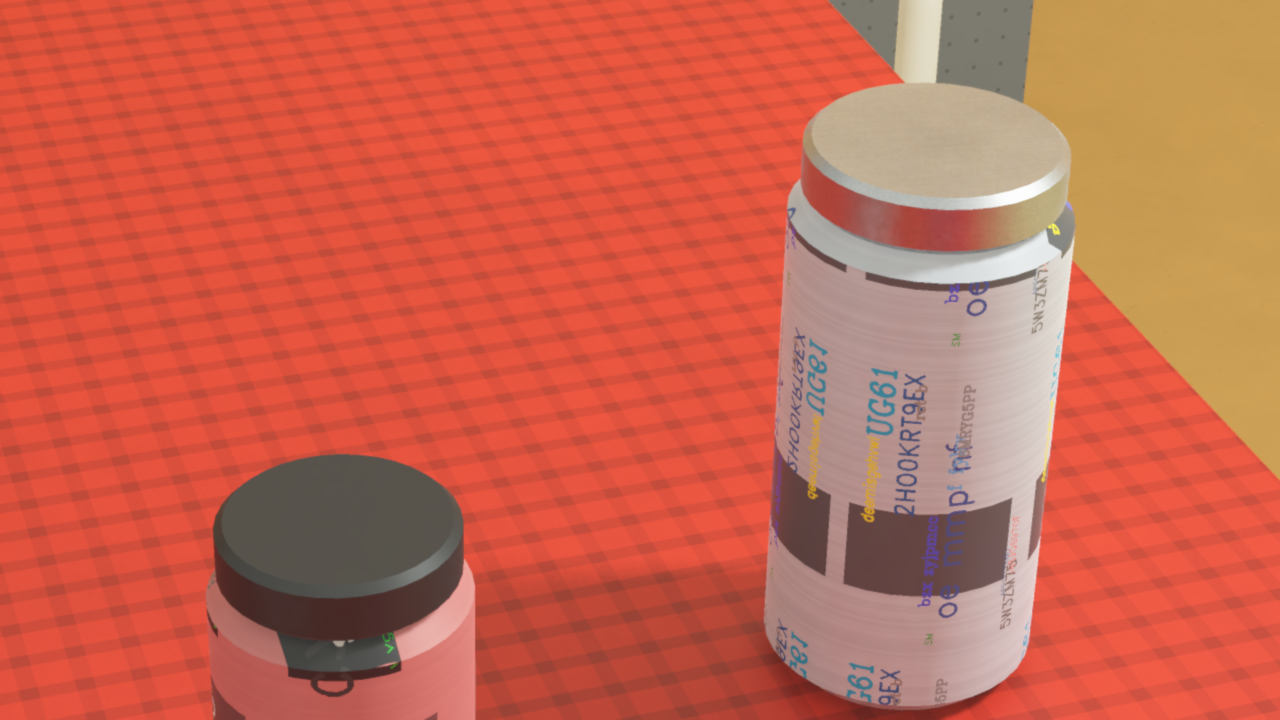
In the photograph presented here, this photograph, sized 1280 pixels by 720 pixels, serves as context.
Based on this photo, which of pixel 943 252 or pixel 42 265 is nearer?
pixel 943 252

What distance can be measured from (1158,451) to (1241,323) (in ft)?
4.25

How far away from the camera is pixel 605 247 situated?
0.99m

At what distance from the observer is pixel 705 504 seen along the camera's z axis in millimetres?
861

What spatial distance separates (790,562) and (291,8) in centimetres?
44.1

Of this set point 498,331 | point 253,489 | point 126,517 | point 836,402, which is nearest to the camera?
point 253,489

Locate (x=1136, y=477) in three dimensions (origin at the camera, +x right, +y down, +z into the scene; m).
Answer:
(0.143, 0.034, 0.878)

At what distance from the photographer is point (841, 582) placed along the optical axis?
29.93 inches

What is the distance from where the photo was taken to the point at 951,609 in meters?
0.76

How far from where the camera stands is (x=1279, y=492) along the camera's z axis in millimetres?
873

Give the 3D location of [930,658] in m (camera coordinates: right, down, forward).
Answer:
(0.073, 0.075, 0.767)

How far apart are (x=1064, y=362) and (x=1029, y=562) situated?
17.0 cm

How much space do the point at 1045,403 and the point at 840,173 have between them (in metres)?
0.08

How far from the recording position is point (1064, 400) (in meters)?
0.91

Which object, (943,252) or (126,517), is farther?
(126,517)

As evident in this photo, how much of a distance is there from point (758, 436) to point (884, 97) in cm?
17.1

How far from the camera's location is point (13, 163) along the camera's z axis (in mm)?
1026

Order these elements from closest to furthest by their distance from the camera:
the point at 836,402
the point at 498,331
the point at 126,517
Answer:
1. the point at 836,402
2. the point at 126,517
3. the point at 498,331

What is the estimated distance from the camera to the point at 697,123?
1.06 meters

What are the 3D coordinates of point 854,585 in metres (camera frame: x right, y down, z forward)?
(0.054, 0.056, 0.759)

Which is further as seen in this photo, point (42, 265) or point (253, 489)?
point (42, 265)

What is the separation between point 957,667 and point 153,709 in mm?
205

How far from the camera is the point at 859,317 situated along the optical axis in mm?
720
